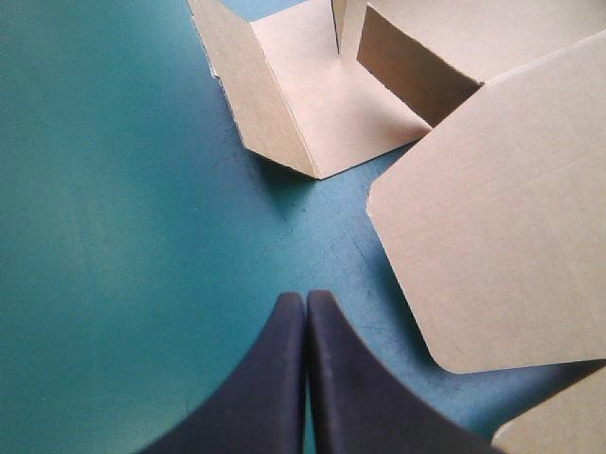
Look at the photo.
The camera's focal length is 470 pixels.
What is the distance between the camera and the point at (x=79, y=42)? 18.6 inches
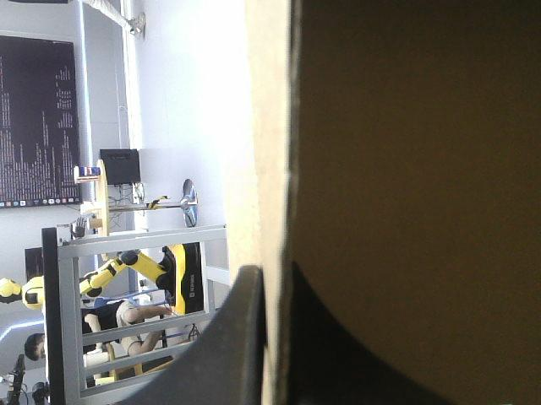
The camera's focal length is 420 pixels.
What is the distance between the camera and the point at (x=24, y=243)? 133.3 inches
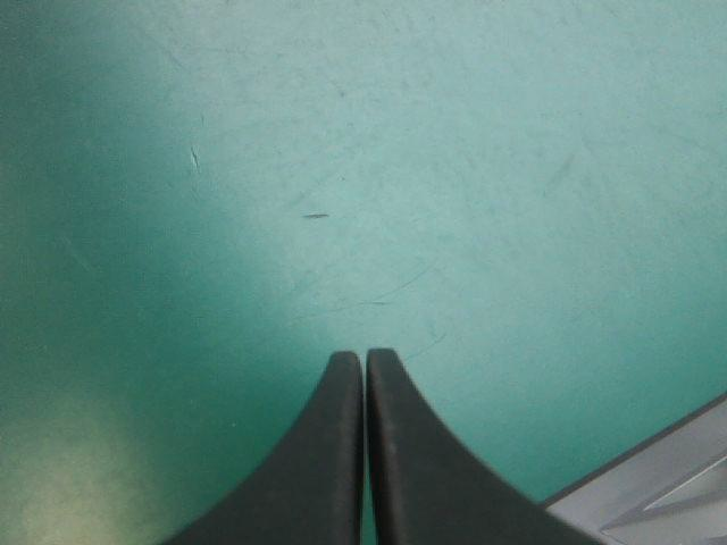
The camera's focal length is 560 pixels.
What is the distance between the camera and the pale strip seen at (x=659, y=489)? 8.0 inches
